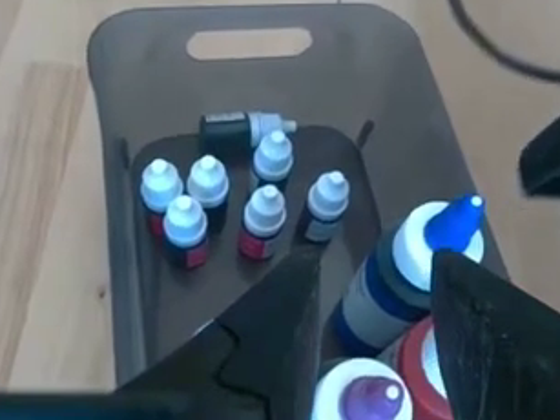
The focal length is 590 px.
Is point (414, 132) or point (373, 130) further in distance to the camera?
point (373, 130)

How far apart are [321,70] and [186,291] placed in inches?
4.83

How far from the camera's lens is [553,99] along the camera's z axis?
1.201ft

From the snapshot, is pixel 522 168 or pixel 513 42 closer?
pixel 522 168

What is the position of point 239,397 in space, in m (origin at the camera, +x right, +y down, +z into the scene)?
(-0.004, 0.018, 0.060)

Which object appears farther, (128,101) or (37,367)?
(128,101)

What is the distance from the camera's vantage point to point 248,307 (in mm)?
82

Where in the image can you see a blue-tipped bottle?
(429, 238)

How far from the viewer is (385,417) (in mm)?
156

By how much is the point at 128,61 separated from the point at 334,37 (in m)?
0.092

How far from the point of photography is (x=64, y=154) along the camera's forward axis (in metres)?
0.305

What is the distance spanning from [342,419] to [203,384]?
108mm

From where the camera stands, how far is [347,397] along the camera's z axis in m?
0.160

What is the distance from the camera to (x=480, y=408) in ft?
0.273

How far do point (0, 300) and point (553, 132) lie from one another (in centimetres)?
23.8

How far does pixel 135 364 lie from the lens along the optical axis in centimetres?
25.8

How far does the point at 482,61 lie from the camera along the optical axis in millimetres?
375

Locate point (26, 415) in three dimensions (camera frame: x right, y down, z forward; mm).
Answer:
(-15, 13, 38)
